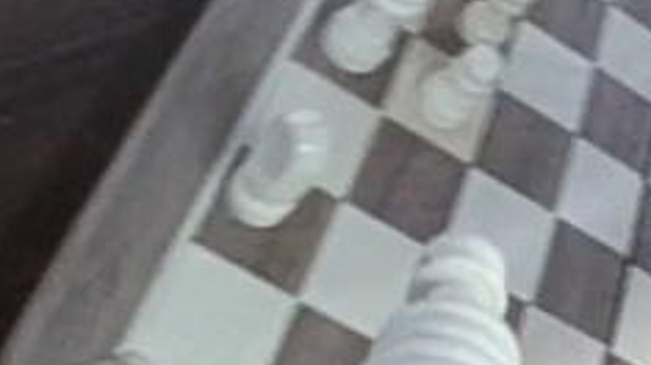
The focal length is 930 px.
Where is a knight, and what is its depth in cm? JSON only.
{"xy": [272, 167], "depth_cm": 20.7}
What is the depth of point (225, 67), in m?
0.243
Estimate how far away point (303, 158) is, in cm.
20.1
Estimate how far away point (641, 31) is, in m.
0.320
